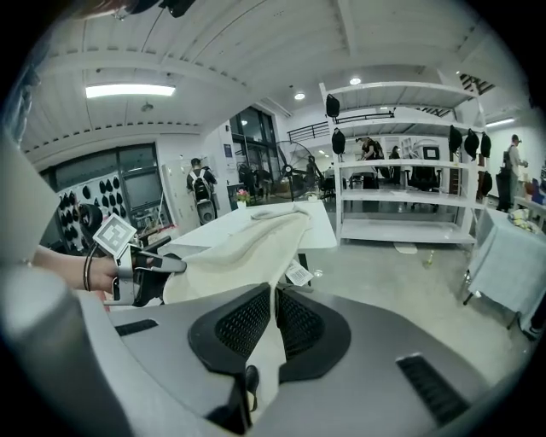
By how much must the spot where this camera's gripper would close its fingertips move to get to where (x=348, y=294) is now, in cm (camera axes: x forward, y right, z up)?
(80.3, 63.4, -56.3)

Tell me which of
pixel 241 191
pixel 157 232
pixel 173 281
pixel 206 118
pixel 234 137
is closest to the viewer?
pixel 173 281

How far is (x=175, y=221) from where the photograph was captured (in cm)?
262.3

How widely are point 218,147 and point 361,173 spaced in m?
3.906

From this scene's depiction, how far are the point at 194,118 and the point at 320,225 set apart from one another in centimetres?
379.9

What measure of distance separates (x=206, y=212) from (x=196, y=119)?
2.465 metres

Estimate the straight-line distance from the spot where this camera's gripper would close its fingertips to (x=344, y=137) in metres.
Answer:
1.507

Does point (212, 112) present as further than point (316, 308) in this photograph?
Yes

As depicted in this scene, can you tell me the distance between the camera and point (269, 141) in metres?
6.158

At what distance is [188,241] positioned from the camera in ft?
1.668

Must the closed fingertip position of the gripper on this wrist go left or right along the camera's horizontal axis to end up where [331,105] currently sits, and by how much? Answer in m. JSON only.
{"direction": "right", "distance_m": 0.608}

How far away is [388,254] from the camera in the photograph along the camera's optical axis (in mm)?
1169

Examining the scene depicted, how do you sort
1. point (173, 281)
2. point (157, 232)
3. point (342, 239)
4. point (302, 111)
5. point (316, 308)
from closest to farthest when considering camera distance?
1. point (316, 308)
2. point (173, 281)
3. point (342, 239)
4. point (157, 232)
5. point (302, 111)

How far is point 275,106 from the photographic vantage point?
213.71 inches

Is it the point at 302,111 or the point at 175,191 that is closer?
the point at 175,191

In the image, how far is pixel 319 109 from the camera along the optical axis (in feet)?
17.909

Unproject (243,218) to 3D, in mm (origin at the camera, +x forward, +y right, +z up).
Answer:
(751, -179, 16)

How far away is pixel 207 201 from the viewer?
222.4 cm

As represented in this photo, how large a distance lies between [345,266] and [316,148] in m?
7.310

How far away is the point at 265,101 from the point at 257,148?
8.324 ft

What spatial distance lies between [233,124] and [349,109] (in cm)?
449.0

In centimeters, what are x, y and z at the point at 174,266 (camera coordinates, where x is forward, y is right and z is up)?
(21.5, -20.1, -9.3)

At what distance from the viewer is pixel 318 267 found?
130.6cm

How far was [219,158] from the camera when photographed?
3.559 meters

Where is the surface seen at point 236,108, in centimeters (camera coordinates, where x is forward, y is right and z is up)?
(222.1, -80.2, 242.7)

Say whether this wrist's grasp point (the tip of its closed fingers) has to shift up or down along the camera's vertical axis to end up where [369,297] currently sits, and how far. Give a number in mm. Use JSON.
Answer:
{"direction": "down", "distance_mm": 568}

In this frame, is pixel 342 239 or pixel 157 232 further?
pixel 157 232
